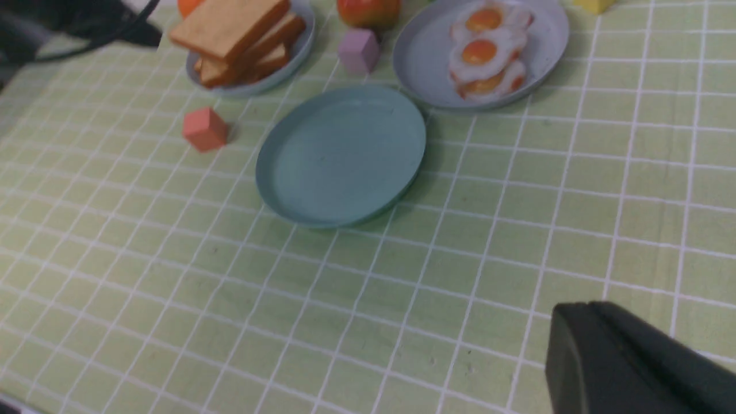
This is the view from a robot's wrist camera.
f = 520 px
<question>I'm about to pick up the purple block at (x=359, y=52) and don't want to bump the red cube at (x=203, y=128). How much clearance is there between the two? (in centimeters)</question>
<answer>15.8 centimetres</answer>
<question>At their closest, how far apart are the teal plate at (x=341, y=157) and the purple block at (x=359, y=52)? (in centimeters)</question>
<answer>3.6 centimetres</answer>
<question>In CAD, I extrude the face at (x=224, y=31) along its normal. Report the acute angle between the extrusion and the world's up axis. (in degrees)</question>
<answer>1°</answer>
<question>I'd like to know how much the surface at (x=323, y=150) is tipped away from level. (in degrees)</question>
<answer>0°</answer>
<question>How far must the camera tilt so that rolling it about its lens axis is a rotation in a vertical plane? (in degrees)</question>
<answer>52°</answer>
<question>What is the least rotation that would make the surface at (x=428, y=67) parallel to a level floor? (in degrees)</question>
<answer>1°</answer>
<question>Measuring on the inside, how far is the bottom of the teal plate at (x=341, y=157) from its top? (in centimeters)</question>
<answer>1.3 centimetres</answer>
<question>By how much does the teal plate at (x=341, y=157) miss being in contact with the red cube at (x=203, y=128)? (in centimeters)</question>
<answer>6.8 centimetres</answer>
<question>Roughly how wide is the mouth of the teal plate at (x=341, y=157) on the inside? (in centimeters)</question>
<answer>17.6 centimetres</answer>
